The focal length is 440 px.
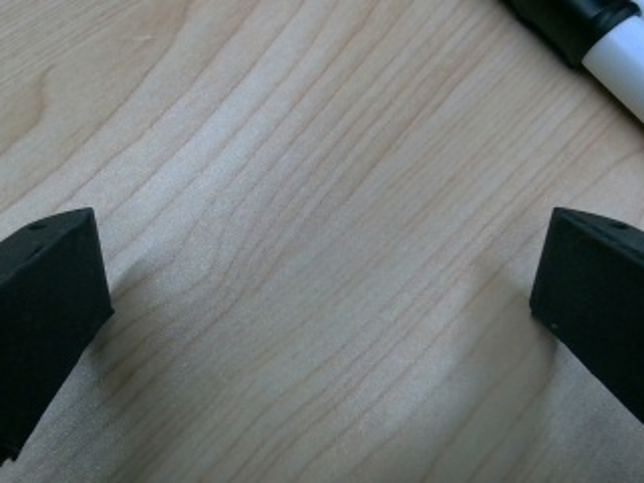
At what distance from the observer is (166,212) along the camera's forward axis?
104 mm

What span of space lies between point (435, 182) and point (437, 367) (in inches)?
1.78

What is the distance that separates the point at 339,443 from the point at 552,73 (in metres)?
0.114

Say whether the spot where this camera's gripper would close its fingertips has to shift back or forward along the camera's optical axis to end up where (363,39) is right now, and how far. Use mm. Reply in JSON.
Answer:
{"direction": "forward", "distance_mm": 18}

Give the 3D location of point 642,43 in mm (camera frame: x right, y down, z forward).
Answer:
(79, -49, 112)

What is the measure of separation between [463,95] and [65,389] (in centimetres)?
12.2

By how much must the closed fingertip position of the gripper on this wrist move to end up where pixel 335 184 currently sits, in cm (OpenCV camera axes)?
(0.5, -1.0, 0.2)

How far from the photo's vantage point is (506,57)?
0.417 feet

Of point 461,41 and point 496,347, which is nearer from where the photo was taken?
point 496,347

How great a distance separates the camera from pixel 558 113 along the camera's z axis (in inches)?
4.80

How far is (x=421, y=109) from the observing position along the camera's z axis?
0.119 metres

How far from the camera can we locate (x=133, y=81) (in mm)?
116

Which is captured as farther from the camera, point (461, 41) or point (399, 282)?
point (461, 41)

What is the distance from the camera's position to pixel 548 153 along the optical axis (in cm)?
11.7

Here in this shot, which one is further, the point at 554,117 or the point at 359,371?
the point at 554,117

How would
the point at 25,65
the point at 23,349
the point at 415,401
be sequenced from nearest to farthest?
the point at 23,349
the point at 415,401
the point at 25,65

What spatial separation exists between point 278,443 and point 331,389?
0.015m

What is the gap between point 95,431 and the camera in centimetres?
8.7

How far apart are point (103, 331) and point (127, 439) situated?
24 mm

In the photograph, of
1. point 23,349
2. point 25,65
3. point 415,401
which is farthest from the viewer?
point 25,65

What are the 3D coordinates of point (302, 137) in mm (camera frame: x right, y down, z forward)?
(-5, -27, 113)

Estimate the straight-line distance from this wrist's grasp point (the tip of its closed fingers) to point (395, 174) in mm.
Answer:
24

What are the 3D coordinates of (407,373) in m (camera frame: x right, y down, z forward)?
(0.018, 0.028, 0.096)

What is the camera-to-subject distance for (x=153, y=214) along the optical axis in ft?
0.339

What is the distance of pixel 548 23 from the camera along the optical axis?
123mm

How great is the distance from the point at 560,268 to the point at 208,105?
3.56 inches

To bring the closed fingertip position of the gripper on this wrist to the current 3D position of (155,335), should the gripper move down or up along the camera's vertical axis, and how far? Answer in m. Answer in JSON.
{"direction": "down", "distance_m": 0.025}
